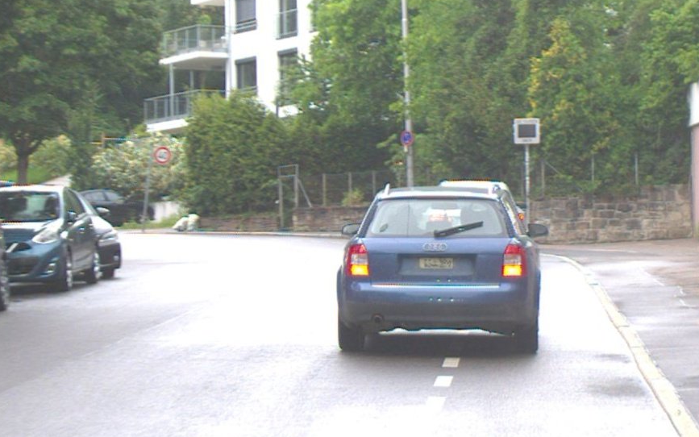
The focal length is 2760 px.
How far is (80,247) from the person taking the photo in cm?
3863

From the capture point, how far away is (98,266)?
39.3 meters

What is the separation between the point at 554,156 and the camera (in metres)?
70.6

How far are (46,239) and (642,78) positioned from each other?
1397 inches

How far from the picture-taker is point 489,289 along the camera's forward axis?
74.1ft

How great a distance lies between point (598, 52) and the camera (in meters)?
70.6

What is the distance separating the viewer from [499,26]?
254 ft

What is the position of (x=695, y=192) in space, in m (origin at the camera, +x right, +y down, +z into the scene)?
(8.65, -0.65, 69.75)

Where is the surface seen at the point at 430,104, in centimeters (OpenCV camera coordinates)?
(227, -318, 7770)

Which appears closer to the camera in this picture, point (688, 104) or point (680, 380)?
point (680, 380)

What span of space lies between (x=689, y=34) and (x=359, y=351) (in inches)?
1852

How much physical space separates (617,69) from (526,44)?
5.89 m

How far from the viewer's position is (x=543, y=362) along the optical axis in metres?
23.0

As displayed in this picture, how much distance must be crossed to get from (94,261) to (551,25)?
34812mm

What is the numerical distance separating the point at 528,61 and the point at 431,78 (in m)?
6.26

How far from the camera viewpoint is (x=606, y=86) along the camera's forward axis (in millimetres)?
70286

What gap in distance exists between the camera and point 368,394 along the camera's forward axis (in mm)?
19617

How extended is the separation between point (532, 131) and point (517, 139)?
2964 millimetres

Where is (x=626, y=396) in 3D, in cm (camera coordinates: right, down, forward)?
(196, 125, 1967)
